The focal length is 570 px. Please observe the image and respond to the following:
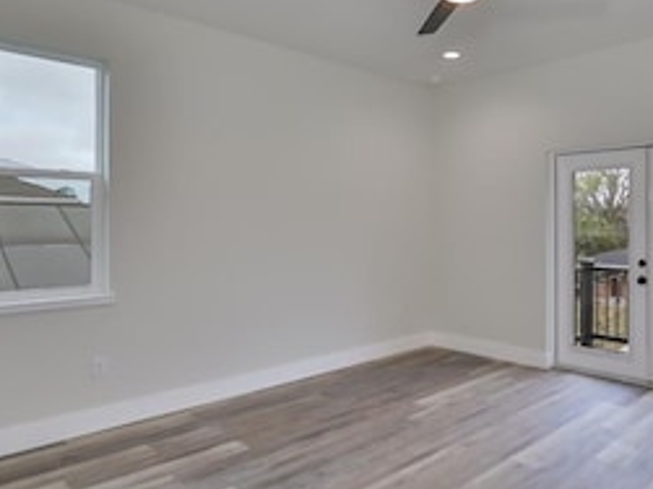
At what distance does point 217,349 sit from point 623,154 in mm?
3595

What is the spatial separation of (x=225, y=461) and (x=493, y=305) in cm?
294

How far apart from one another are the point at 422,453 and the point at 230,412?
1.57 m

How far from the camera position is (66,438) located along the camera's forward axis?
410 cm

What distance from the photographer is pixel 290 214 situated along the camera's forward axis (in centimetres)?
504

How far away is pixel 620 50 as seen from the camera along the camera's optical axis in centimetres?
422

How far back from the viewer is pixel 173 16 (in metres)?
4.35

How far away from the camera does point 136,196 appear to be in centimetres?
432

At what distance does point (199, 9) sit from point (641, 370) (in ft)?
14.3

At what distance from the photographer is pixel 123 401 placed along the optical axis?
14.2 feet

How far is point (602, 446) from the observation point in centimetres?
326

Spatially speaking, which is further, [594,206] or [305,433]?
[594,206]

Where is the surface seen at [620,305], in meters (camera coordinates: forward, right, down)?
(4.52, 2.56, 0.52)

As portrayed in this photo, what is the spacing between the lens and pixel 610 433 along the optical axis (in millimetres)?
3434

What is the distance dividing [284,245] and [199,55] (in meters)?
1.63

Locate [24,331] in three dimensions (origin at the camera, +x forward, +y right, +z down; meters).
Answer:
(3.97, -1.67, 0.47)

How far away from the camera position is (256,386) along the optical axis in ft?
16.0

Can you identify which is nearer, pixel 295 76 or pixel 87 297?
pixel 87 297

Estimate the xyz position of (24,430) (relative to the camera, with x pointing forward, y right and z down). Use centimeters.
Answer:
(398, -164, 105)

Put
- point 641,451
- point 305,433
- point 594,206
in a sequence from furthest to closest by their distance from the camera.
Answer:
1. point 594,206
2. point 305,433
3. point 641,451

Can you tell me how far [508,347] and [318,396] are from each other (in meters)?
1.90

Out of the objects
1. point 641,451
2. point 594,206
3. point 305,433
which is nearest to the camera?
point 641,451

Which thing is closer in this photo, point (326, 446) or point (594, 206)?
point (326, 446)
